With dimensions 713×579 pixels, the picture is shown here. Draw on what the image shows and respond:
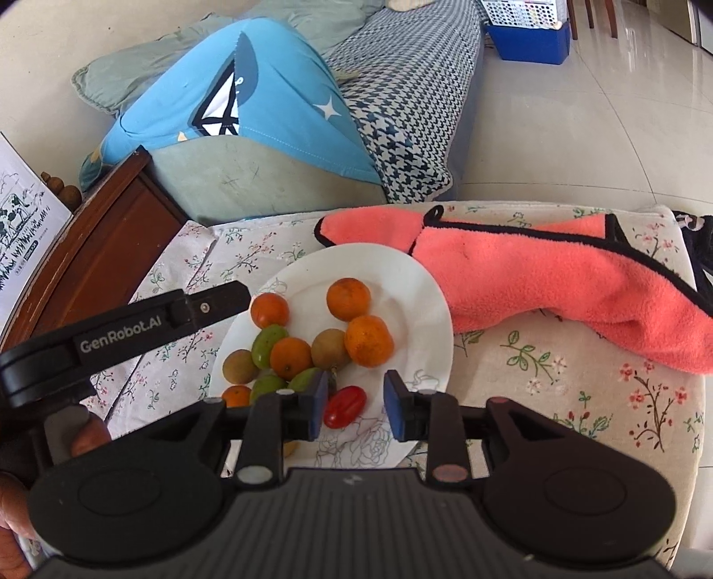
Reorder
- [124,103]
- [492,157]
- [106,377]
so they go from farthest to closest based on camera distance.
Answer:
[492,157] → [124,103] → [106,377]

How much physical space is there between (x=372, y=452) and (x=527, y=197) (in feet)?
2.411

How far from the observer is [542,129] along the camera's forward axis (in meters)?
0.800

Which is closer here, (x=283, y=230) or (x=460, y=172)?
(x=283, y=230)

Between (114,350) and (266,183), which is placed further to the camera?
(266,183)

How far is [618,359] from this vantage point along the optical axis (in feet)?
0.506

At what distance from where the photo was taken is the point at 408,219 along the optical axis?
264 millimetres

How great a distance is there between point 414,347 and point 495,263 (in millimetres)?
73

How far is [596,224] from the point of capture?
174 mm

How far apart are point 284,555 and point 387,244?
243 millimetres

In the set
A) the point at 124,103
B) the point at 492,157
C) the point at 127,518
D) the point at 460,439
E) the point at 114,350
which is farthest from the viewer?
the point at 492,157

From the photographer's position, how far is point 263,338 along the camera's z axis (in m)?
0.245

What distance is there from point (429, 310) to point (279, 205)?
26.9cm

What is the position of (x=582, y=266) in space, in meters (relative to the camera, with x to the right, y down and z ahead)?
(0.128, -0.019, 0.151)

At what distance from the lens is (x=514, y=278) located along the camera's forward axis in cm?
17.6

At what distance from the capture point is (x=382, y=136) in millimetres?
373

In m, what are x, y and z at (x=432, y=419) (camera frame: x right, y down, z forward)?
(0.021, 0.031, 0.081)

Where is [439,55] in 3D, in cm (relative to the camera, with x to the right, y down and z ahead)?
(20.6, -57.0, 60.0)

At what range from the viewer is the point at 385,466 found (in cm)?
16.4

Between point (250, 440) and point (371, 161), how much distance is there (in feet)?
1.094

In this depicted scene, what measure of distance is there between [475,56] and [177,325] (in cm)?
128.0

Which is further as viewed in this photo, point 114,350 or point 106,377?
point 106,377

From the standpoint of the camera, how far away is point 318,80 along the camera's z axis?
264 millimetres
